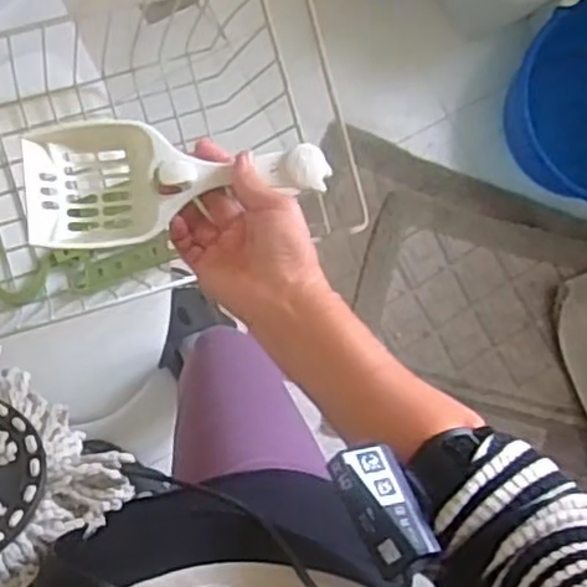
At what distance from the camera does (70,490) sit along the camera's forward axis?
568 millimetres

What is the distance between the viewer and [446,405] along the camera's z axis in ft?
1.553

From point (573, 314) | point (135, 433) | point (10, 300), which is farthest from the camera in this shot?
point (573, 314)

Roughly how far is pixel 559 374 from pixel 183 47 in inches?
36.79

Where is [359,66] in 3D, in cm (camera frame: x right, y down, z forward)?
(11.5, -43.0, 158.6)

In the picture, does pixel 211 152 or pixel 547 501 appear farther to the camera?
pixel 211 152

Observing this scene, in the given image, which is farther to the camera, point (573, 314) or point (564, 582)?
point (573, 314)

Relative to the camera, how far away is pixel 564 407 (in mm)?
1510

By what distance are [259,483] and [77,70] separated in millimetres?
569

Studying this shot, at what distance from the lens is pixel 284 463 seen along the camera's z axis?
644mm

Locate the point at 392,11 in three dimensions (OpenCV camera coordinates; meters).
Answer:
(0.168, -0.507, 1.524)

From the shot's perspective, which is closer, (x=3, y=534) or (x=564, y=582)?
(x=564, y=582)

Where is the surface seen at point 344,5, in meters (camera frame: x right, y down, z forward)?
(0.084, -0.535, 1.556)

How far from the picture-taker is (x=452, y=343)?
1471 millimetres

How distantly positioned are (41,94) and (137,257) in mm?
219

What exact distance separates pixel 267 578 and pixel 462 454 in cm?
13.1

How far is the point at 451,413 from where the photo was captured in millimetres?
468

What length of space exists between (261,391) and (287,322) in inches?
7.52

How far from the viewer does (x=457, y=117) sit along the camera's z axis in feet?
5.037

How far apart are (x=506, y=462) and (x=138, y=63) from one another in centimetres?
69.5

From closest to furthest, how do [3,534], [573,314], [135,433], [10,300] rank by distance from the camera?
[3,534] → [10,300] → [135,433] → [573,314]

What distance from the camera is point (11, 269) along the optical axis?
2.948 feet

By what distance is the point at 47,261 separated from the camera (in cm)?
89.6
